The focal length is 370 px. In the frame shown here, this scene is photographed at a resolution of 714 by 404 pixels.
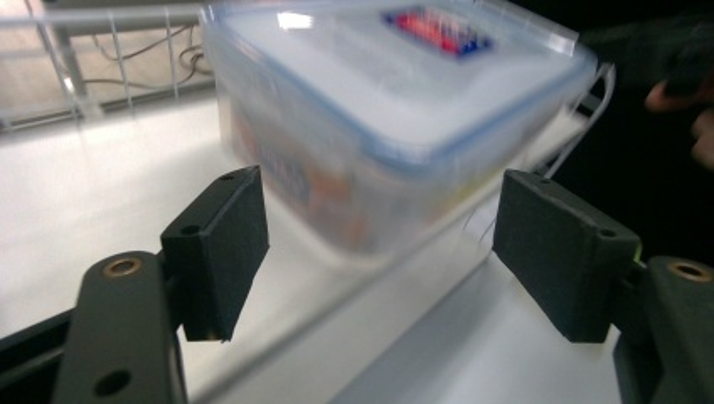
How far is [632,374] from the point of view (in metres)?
0.069

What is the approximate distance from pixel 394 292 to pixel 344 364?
0.092 metres

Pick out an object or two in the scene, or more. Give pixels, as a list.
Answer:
- box (396,116)

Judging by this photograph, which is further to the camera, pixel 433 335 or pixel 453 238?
pixel 453 238

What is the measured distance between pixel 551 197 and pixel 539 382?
349 millimetres

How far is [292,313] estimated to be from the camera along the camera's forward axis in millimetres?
334

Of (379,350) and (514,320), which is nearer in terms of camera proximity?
(379,350)

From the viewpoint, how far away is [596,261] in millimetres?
75

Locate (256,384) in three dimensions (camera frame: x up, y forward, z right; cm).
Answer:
(-14.4, 28.7, -7.9)

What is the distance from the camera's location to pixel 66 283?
1.042ft

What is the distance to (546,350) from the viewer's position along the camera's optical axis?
38.4 centimetres

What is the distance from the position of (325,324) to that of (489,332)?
0.578 ft

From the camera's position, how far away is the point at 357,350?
0.324 m

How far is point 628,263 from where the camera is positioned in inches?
2.95

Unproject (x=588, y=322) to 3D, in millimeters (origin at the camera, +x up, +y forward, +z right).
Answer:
(-27, 80, 51)

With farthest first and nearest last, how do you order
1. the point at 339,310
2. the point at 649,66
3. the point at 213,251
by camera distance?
the point at 339,310, the point at 649,66, the point at 213,251

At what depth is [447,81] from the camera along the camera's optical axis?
15.2 cm

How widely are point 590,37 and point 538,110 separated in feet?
0.470
